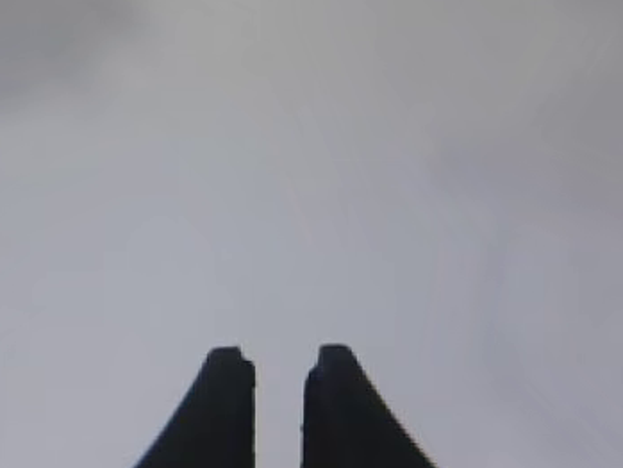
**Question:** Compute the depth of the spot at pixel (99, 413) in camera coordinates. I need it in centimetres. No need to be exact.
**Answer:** 34 cm

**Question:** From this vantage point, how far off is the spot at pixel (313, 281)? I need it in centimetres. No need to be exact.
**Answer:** 38 cm

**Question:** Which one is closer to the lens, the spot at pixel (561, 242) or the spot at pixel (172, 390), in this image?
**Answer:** the spot at pixel (172, 390)

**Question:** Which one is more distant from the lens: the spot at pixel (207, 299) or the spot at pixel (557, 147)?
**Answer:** the spot at pixel (557, 147)

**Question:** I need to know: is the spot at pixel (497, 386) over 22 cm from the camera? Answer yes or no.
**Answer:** yes

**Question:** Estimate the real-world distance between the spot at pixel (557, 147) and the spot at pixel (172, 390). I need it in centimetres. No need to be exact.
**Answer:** 21 cm

